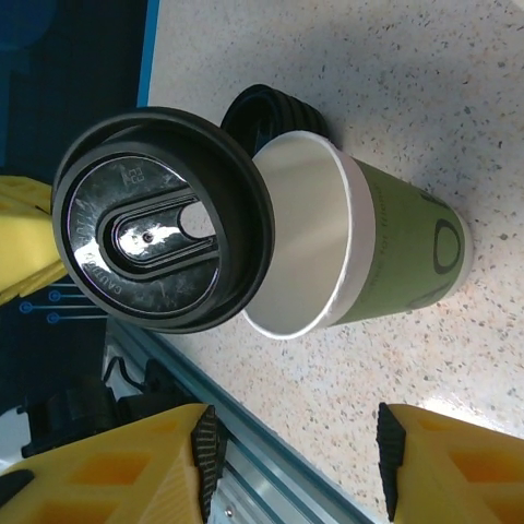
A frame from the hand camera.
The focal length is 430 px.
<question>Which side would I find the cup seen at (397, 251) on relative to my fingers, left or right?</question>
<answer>right</answer>
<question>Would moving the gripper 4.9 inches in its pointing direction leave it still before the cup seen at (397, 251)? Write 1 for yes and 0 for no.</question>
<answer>0</answer>
